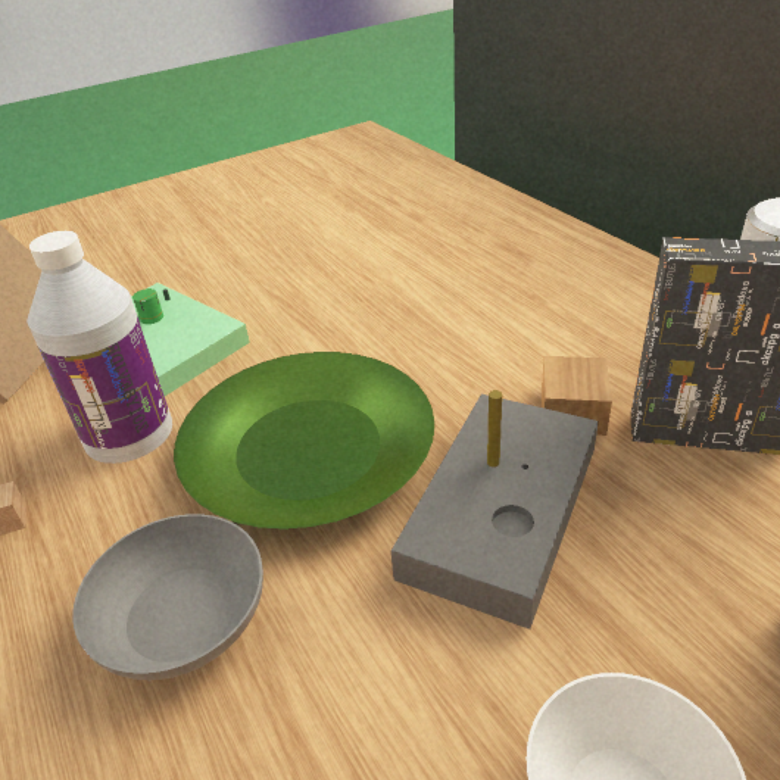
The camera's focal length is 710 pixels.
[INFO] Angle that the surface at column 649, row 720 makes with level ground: 57°
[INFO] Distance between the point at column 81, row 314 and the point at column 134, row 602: 18.8 cm
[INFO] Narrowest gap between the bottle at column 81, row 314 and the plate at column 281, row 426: 2.1 cm
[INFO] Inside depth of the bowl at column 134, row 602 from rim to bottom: 2.6 cm
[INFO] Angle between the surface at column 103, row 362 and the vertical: 0°
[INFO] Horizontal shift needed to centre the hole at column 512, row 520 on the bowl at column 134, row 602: 20.5 cm
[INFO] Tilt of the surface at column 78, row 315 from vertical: 33°
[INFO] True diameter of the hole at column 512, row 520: 2.5 cm
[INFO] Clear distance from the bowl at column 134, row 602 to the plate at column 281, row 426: 0.5 cm
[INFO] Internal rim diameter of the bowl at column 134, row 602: 10.4 cm
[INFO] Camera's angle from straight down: 51°
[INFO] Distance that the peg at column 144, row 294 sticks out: 2.5 cm
